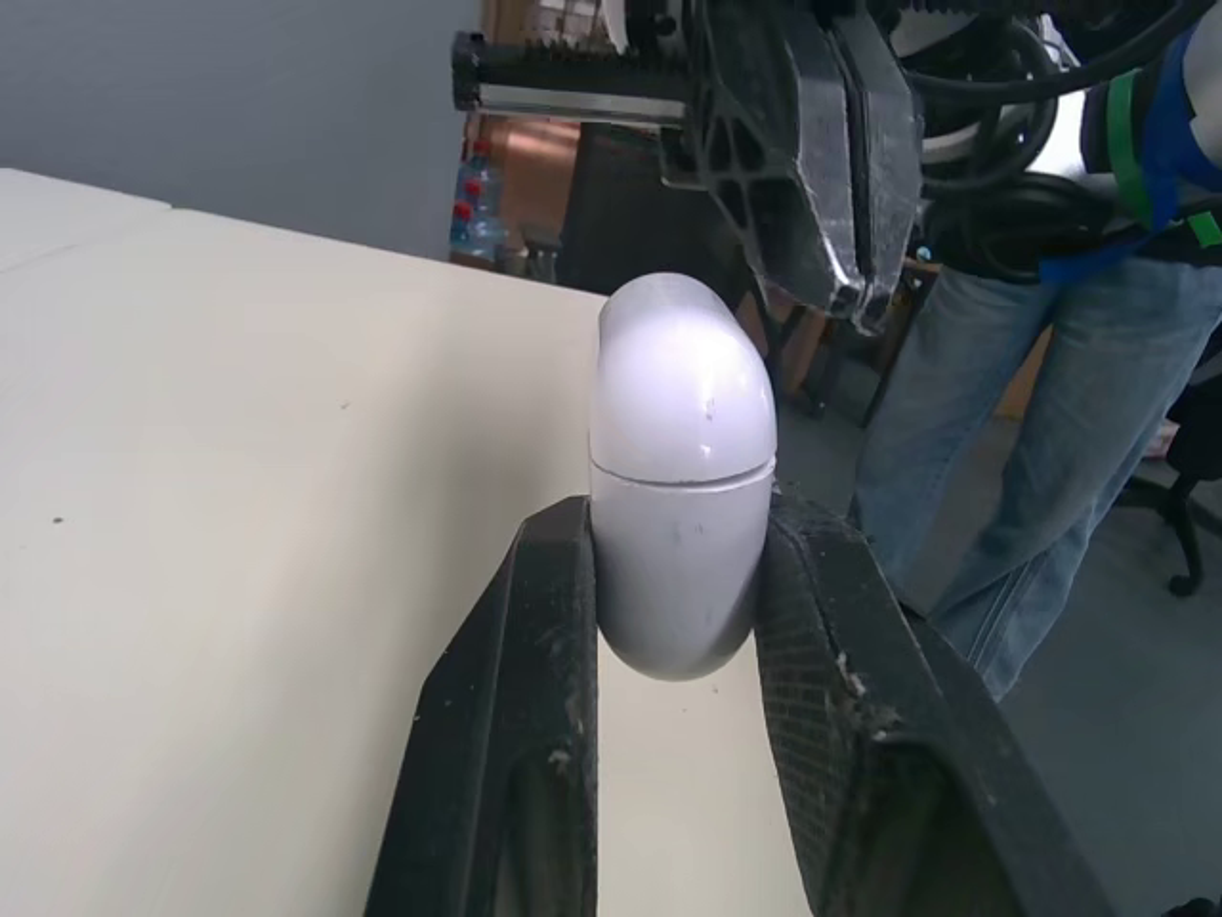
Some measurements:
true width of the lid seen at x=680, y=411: 19 millimeters.
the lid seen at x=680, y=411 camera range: 77 millimeters.
